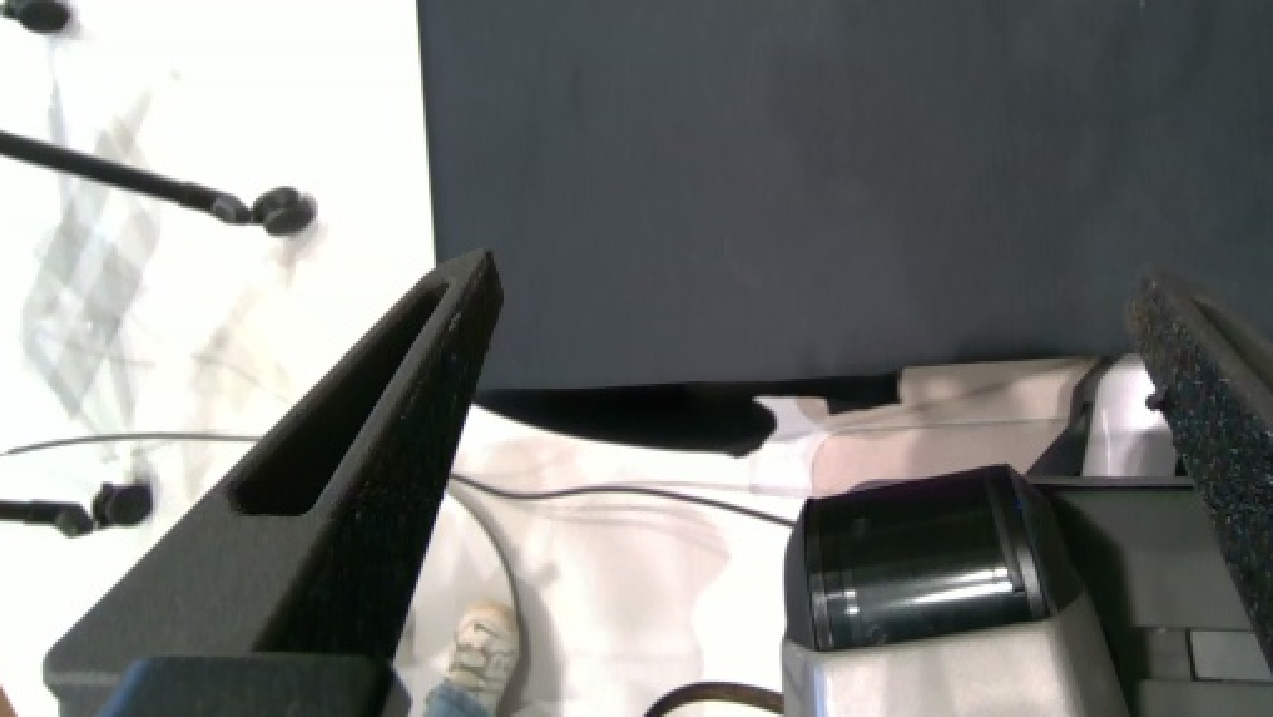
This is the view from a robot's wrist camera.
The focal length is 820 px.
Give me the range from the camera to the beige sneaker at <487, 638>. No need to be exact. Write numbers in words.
One thousand two hundred forty millimetres.

